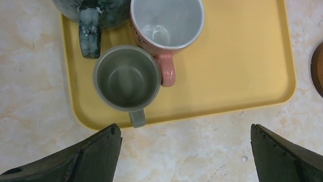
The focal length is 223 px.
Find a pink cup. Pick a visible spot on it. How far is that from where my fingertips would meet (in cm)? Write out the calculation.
Where the fingertips would meet: at (186, 130), depth ≈ 14.9 cm
Pink cup: at (167, 13), depth ≈ 25.1 cm
Ahead = object depth − fingertip depth = 25.1 − 14.9 = 10.2 cm
Right of the fingertips ≈ -2.0 cm
Down from the fingertips ≈ -11.9 cm
Total distance = √(ahead² + right² + down²) = √(10.2² + (-2.0)² + (-11.9)²) = 15.8 cm
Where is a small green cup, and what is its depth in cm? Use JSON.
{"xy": [126, 78], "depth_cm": 26.6}
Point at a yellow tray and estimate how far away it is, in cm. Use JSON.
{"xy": [238, 50], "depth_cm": 31.7}
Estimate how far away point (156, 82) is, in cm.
22.7
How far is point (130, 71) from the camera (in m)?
0.267
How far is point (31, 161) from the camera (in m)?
0.239
